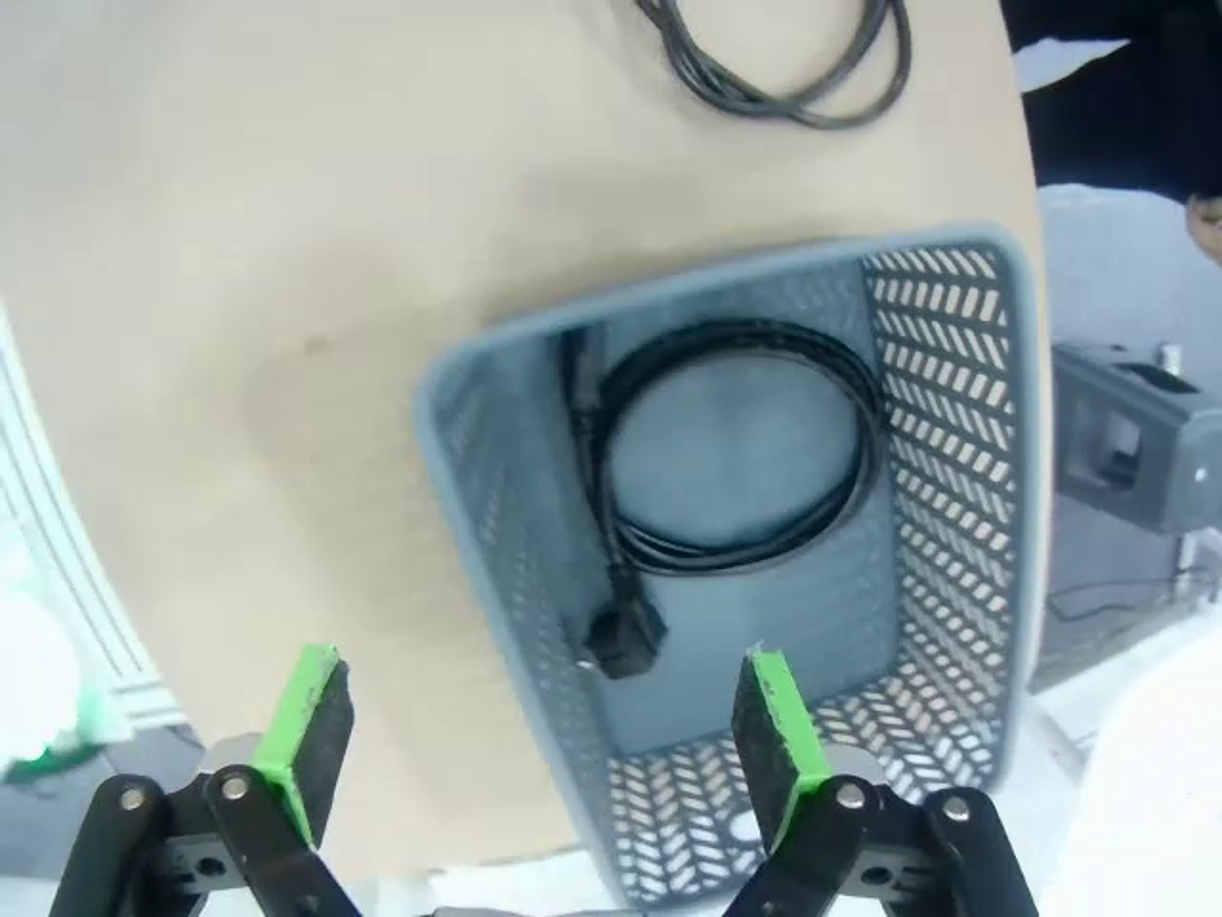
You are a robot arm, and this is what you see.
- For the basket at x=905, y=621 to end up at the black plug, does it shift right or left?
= left
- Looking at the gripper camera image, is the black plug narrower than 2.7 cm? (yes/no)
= no
